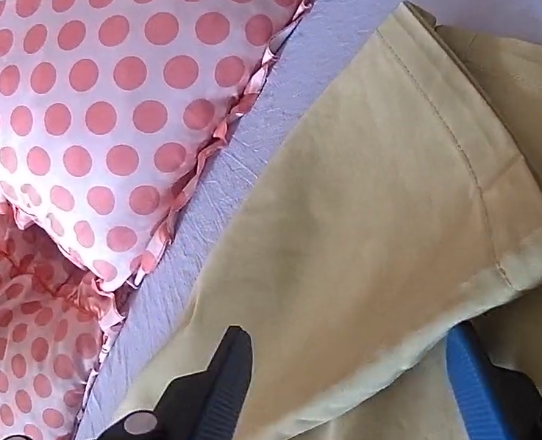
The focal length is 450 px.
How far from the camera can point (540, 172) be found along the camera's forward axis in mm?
118

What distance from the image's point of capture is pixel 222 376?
9.8 centimetres

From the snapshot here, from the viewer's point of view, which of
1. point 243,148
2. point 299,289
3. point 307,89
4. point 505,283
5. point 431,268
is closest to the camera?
point 505,283

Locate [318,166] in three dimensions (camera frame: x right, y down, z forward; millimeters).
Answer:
(21, -24, 203)

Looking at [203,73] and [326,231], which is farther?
[203,73]

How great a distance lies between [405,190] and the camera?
6.12 inches

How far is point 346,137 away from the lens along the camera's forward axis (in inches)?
7.55

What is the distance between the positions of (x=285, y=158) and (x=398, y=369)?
0.414ft

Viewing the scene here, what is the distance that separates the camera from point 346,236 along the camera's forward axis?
17.6 centimetres

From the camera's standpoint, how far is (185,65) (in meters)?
0.355

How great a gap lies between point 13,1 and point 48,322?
35.5cm

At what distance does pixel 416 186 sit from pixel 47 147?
337 millimetres

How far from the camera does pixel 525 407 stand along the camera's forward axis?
7.3 centimetres

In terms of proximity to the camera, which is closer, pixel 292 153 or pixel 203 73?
pixel 292 153

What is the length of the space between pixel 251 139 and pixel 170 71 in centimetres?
9.4

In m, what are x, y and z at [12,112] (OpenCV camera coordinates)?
(-0.243, -0.097, 0.363)

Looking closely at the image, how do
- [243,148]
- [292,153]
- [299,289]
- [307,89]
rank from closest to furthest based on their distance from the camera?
1. [299,289]
2. [292,153]
3. [307,89]
4. [243,148]

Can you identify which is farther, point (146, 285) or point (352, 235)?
point (146, 285)

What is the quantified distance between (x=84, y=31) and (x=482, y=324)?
0.374 metres

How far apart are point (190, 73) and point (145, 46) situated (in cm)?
4.5

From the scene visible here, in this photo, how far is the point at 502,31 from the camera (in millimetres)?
159

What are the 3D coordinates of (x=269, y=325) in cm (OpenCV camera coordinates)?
(-0.1, 4.5, 19.3)

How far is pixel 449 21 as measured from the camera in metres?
0.192
